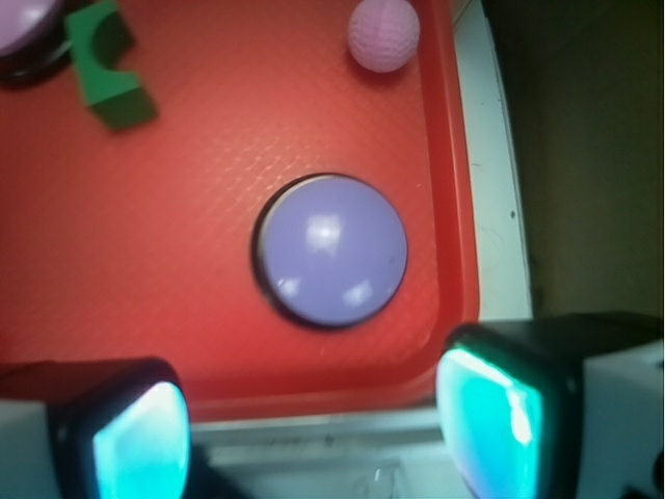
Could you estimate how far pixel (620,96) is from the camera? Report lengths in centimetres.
Looks like 15.7 centimetres.

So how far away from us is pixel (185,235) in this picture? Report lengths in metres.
Around 0.195 metres.

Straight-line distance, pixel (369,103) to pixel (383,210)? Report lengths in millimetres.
Straight line: 82 millimetres.

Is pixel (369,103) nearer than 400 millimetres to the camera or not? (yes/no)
Yes.

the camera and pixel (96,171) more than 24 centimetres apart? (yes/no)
No.

